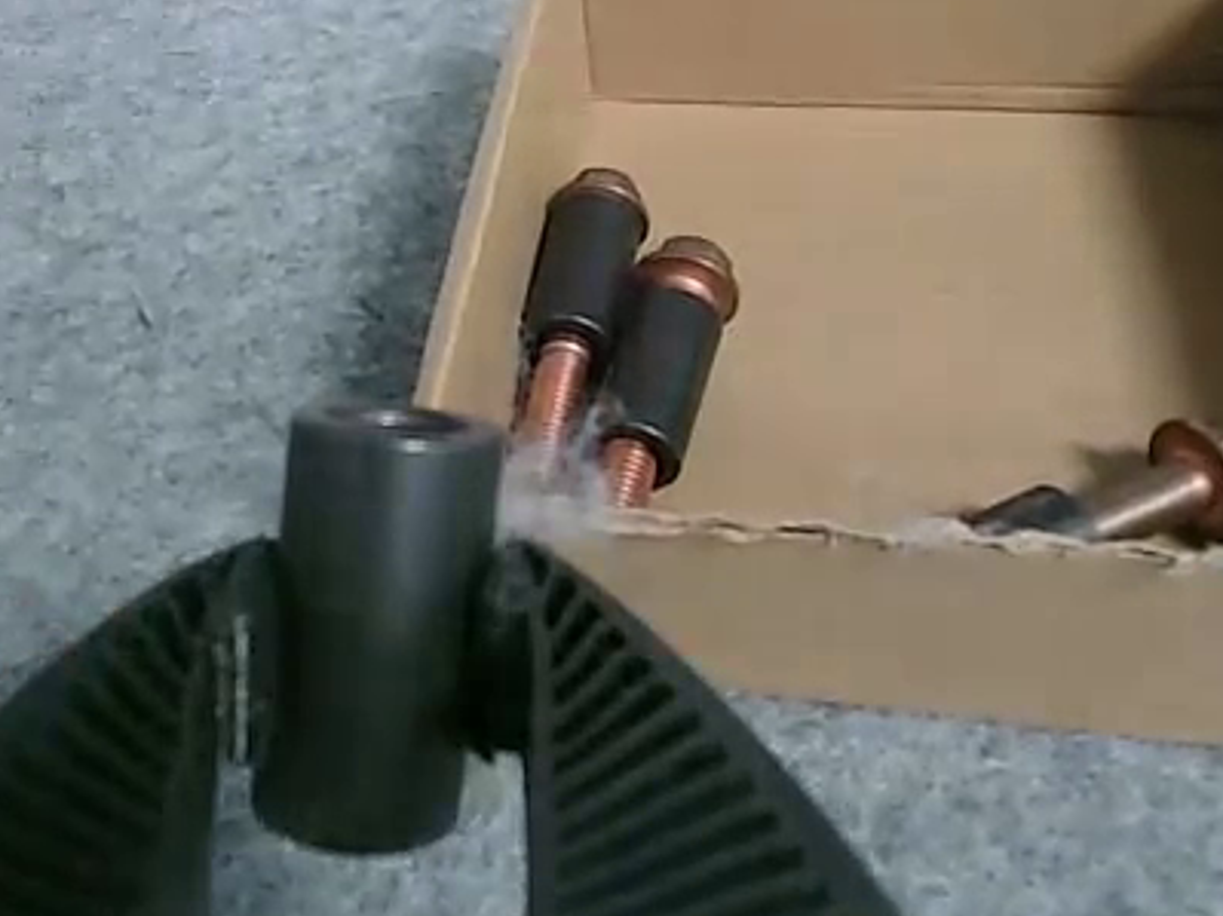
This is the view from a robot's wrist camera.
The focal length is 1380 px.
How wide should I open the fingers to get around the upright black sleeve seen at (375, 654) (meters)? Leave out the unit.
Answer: 0.017
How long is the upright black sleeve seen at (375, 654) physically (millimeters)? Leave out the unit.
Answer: 38
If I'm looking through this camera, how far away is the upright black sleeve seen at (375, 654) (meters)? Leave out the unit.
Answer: 0.117
